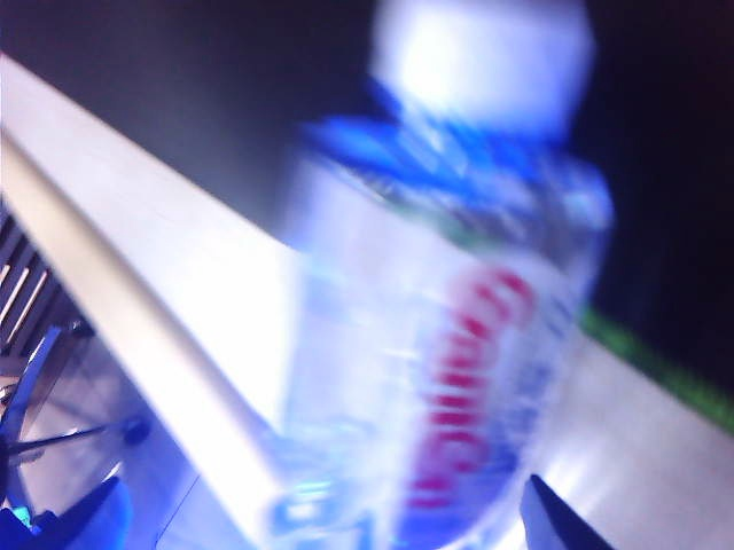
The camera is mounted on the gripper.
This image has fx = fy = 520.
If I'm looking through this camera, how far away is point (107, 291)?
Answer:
11.1 inches
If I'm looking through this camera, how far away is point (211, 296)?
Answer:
9.8 inches
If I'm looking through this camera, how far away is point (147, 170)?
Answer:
11.3 inches
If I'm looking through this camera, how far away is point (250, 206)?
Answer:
9.6 inches
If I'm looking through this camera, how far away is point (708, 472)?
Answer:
5.7 inches
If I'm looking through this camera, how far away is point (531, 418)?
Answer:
6.7 inches
